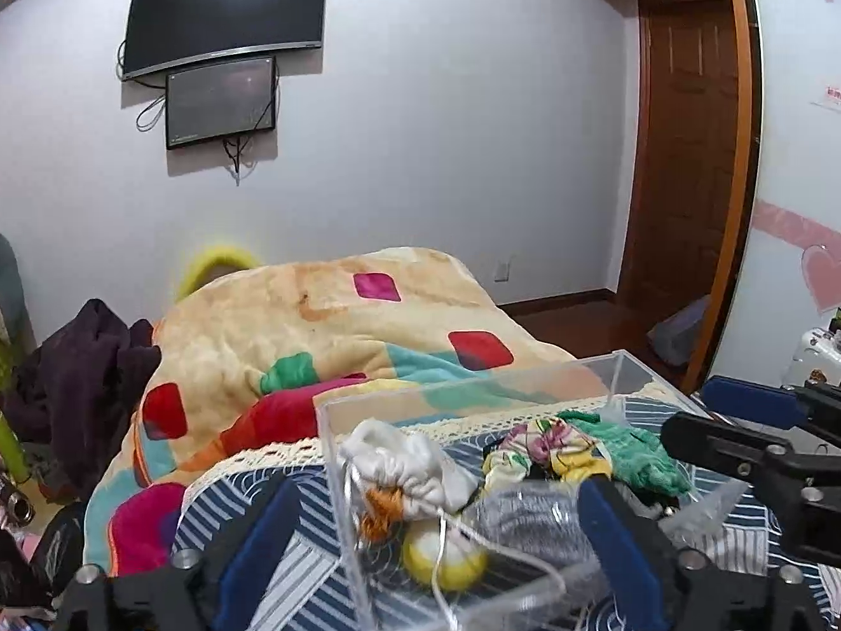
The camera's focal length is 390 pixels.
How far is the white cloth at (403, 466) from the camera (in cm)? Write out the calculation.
Physical span ≈ 6.8 cm
Edge pixels: (357, 426), (456, 512)
Span in pixels = √((456 - 357)² + (512 - 426)²) = 131 px
Depth = focal length · physical span / span in pixels = 390 · 6.8 / 131 = 20.2 cm
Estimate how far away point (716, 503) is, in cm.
18.3
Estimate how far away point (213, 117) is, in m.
0.912
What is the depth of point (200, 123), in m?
0.901
